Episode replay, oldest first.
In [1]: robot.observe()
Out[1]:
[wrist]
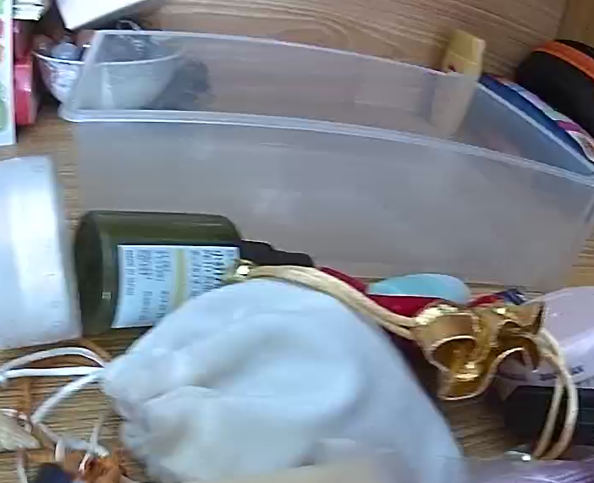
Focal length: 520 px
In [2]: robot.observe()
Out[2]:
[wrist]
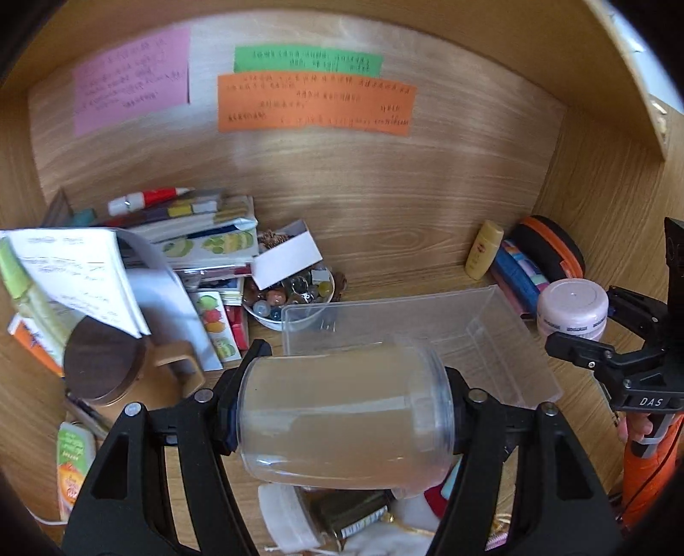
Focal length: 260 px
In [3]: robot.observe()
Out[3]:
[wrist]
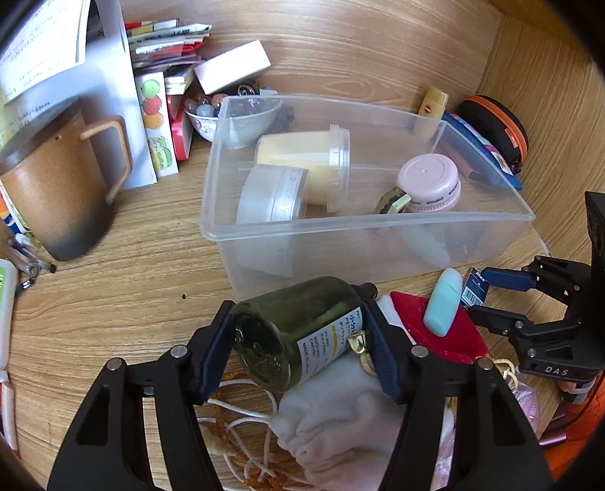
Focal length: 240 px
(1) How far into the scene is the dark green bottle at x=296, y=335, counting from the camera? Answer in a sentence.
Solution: It's 8.1 cm away.
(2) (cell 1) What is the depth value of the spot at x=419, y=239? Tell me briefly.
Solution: Looks like 25.7 cm.
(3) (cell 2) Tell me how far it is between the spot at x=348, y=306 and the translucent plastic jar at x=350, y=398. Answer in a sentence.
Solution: It comes to 18.6 cm.
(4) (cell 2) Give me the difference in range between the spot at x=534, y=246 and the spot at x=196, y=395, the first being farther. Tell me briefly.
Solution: 26.7 cm.
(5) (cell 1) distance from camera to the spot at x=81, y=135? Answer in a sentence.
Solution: Its depth is about 17.4 cm.
